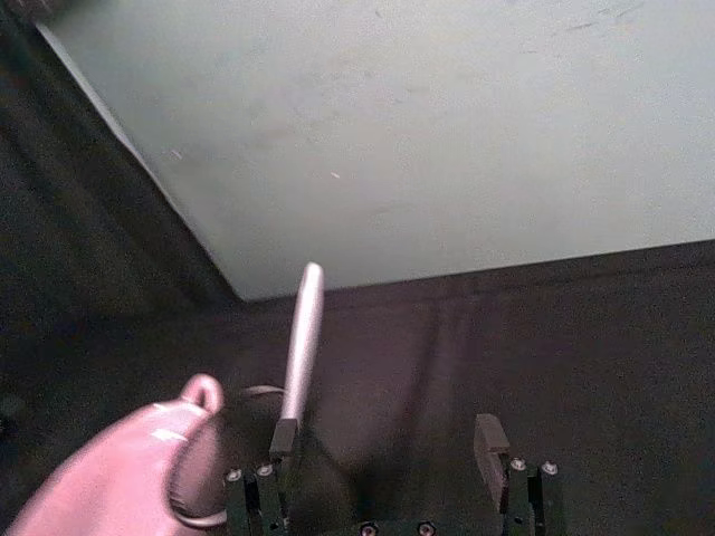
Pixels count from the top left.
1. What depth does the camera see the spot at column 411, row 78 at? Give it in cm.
66.7cm or so.
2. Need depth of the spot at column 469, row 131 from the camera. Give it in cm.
Approximately 68.8cm.
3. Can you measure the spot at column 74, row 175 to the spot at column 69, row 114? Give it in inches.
I'd say 4.7in.
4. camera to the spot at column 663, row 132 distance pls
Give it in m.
Maybe 0.603m.
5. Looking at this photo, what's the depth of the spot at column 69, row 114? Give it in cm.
85.5cm.
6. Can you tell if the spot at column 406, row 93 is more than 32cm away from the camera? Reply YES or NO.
YES.
